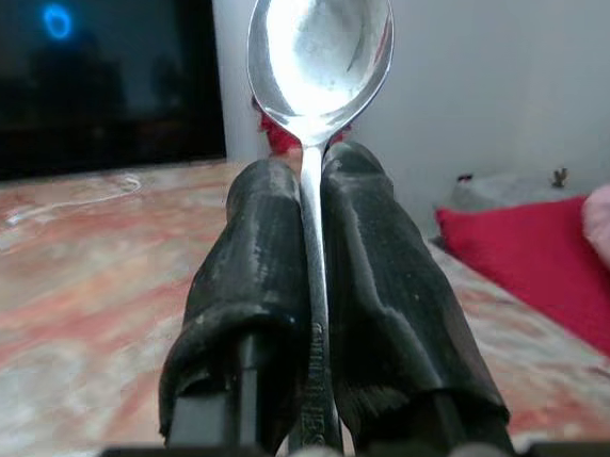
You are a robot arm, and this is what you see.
[request] Is the distance from the camera to the spot at (352, 193) greater than the distance to the silver spoon at (319, 45)? Yes or no?
[reply] no
[request] Is the distance from the camera to the spot at (103, 412) greater than the distance to the spot at (516, 372)? Yes or no?
[reply] no
[request] Is the distance from the camera to the spot at (351, 83) greater than the distance to the spot at (50, 414)? Yes or no?
[reply] no
[request] Is the distance from the camera to the spot at (494, 324) greater than the distance to the spot at (477, 380)? Yes or no?
[reply] yes
[request] Can you estimate how far the spot at (50, 414) is from the silver spoon at (319, 45)? In inches, please. Answer in a sentence.
[reply] Going straight from the silver spoon at (319, 45) to the spot at (50, 414) covers 11.4 in.
[request] Any idea how far the spot at (103, 412) is from the spot at (352, 193)? In inches, please. Answer in a sentence.
[reply] Taking depth into account, the spot at (103, 412) and the spot at (352, 193) are 10.9 in apart.
